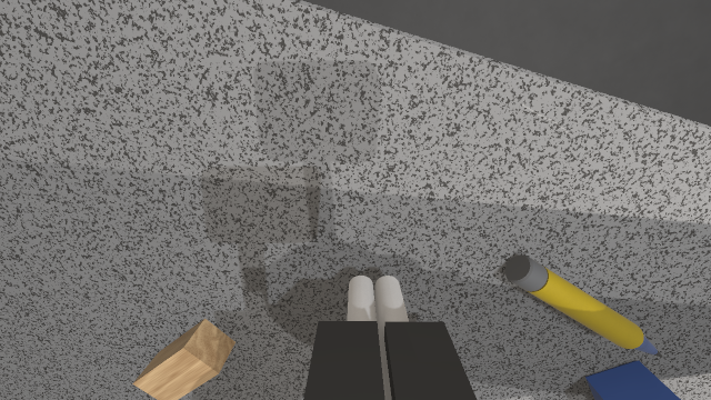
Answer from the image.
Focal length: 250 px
Input: What is the remaining forward travel for the fingers to reach pixel (128, 95)?
Output: 1.8 cm
Input: How should the jaws travel relative to themselves to get to the marker?
a) 11.8 cm to the right; 0.8 cm down; 0.0 cm forward
b) 11.8 cm to the left; 0.8 cm down; 0.0 cm forward
Output: a) 11.8 cm to the right; 0.8 cm down; 0.0 cm forward
Input: Would moving the gripper 3 cm in its pointing direction leave it still before pixel (424, 160)?
a) No
b) Yes
Output: a) No
Input: In which direction and by how much should the end effector translate sideways to align with the block located at (186, 362)?
a) 12.0 cm to the left
b) 12.0 cm to the right
Output: a) 12.0 cm to the left
